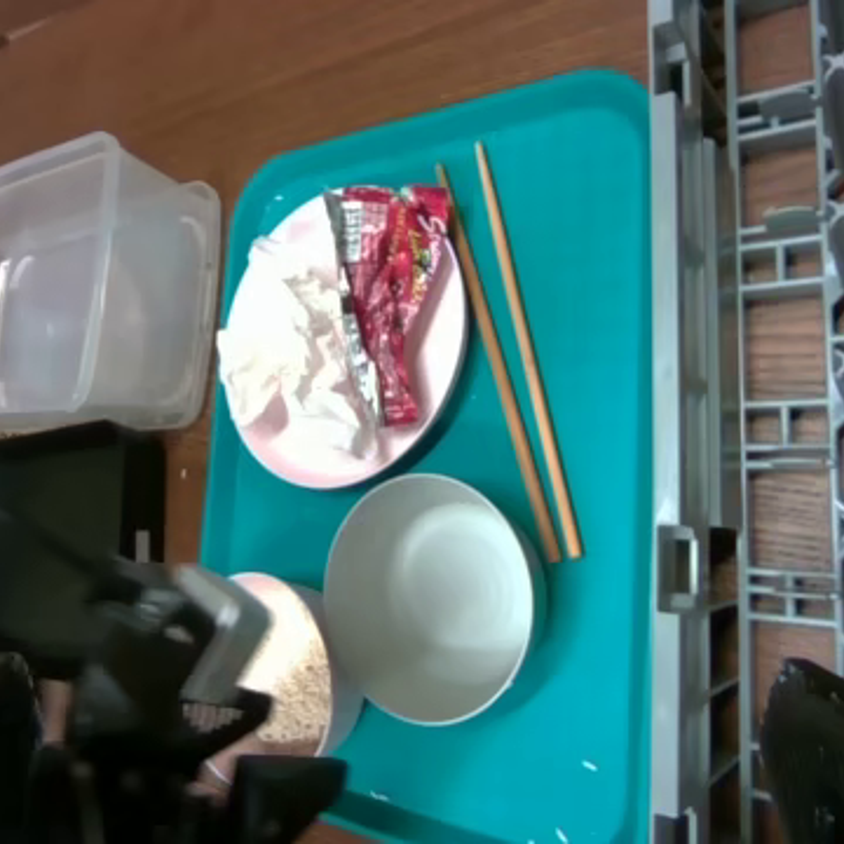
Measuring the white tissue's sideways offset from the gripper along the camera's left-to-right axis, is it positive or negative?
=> negative
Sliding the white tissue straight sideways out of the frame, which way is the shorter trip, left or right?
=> left
